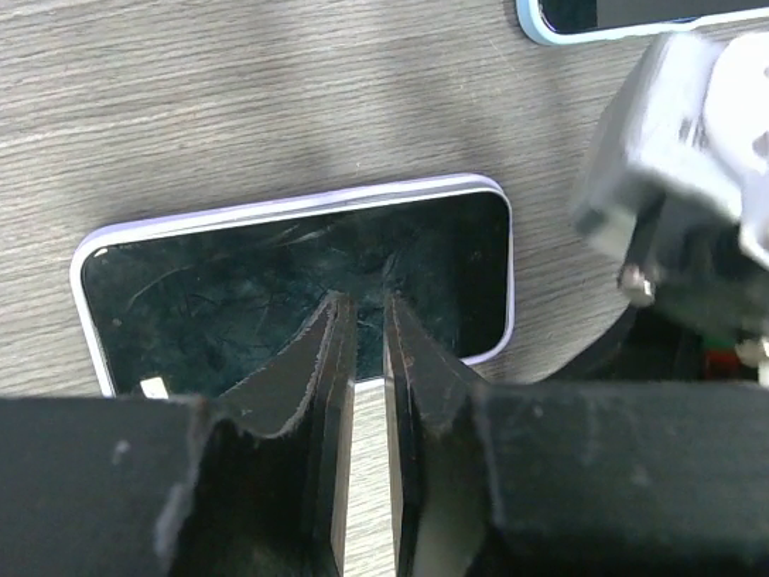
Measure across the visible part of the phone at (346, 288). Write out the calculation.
Physical span ≈ 15.2 cm
Edges: (83, 328), (513, 264)
Apparent span = √((513 − 83)² + (328 − 264)²) = 435 px
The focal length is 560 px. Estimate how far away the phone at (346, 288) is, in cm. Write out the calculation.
Depth = focal length × physical span ÷ apparent span = 560 × 15.2 ÷ 435 = 19.6 cm
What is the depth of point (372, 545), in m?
0.245
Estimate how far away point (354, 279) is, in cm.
20.0
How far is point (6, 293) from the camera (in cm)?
18.2
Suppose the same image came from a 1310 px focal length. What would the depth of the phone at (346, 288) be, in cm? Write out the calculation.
Depth = focal length × physical span ÷ apparent span = 1310 × 15.2 ÷ 435 = 45.8 cm
